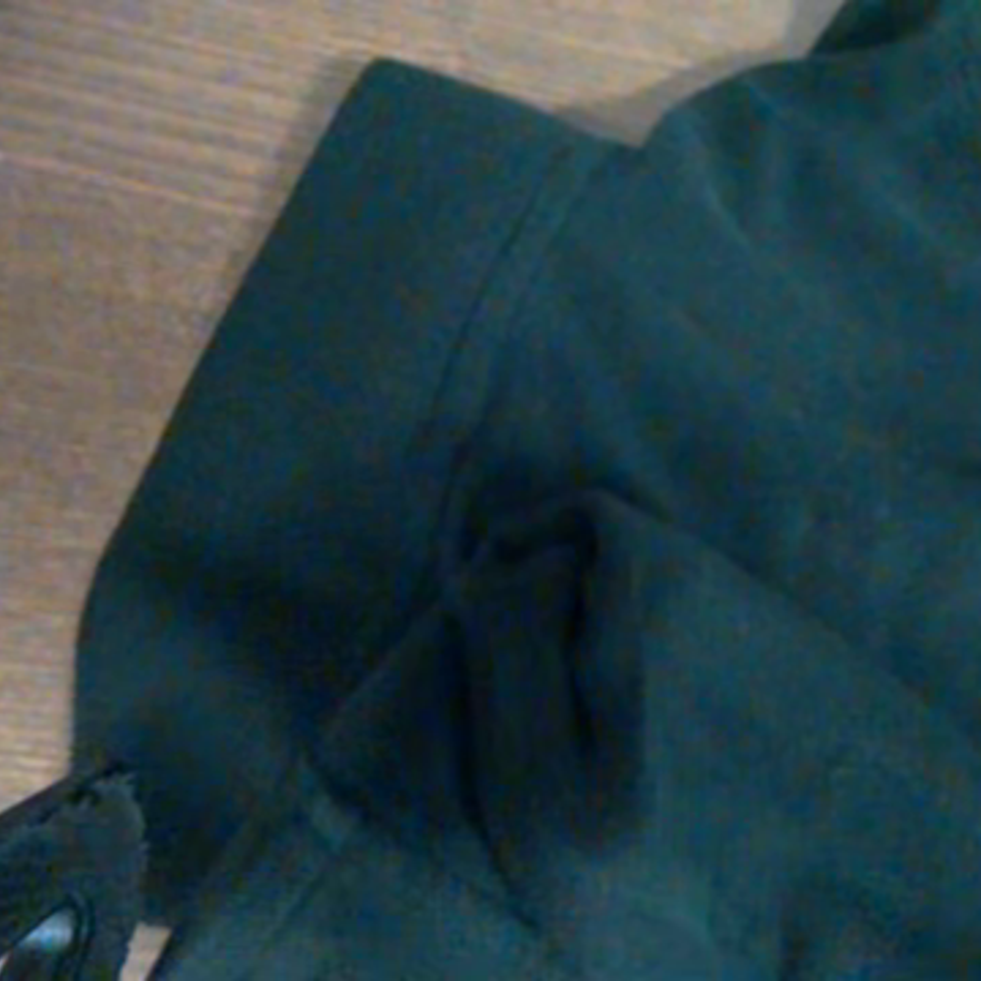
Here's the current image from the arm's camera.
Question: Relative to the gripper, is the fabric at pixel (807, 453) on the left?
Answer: No

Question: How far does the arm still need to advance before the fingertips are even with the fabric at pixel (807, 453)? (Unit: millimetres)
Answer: 118 millimetres in the pointing direction.

